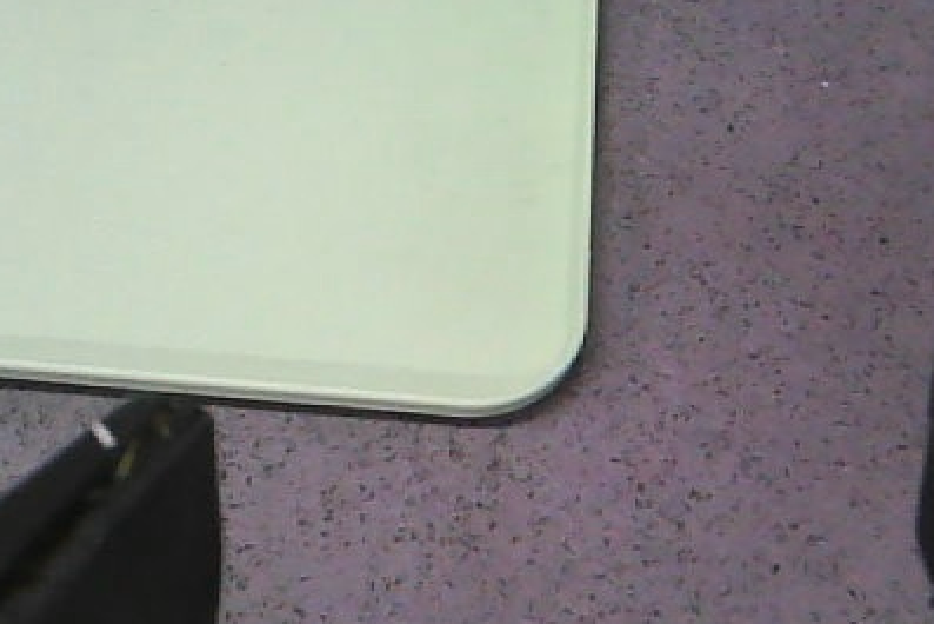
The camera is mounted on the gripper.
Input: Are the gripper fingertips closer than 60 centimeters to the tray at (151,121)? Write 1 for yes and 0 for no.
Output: 1
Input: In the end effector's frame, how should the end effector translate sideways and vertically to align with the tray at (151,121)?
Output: left 14.0 centimeters / down 6.1 centimeters
